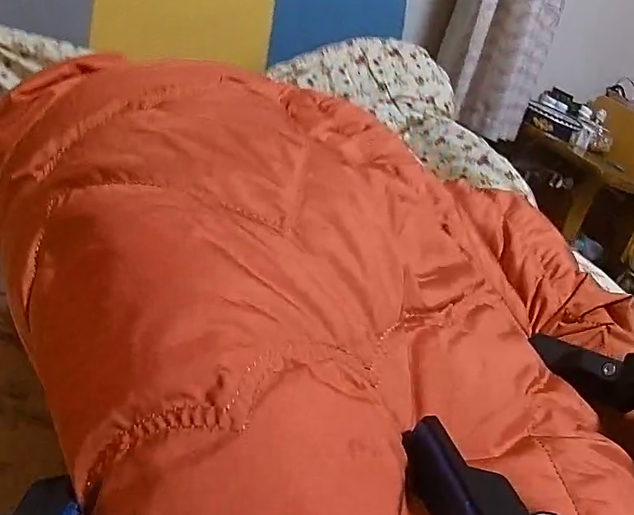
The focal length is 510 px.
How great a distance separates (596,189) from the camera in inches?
57.86

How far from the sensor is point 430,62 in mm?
1182

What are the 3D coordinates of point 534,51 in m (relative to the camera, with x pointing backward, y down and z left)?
(-1.411, -0.659, -0.693)

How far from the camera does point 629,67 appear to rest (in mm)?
1916

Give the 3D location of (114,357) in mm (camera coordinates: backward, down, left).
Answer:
(-98, 21, 42)

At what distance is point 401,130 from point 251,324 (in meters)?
1.114

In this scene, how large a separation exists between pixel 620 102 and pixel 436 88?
1.304 metres

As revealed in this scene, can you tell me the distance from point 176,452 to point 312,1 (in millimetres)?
1150

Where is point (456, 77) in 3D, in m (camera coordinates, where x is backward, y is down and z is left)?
(-1.425, -0.544, -0.426)

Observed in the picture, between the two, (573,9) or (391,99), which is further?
(573,9)

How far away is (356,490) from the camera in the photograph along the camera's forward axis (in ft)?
0.276

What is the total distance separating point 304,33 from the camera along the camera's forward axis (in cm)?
106.6

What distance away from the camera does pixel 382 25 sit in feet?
3.835

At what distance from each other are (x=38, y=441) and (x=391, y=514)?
0.179 meters

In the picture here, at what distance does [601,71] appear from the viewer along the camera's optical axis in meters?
1.885

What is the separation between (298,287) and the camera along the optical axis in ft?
0.412

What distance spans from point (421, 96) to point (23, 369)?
110.3 cm

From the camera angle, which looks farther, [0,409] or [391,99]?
[391,99]

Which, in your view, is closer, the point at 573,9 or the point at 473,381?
the point at 473,381

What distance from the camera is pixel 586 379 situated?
0.537 ft

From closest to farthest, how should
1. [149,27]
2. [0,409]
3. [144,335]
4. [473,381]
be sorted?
[144,335]
[473,381]
[0,409]
[149,27]

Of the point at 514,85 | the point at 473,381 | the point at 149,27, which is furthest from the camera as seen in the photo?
the point at 514,85

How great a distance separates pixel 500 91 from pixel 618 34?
99.9cm
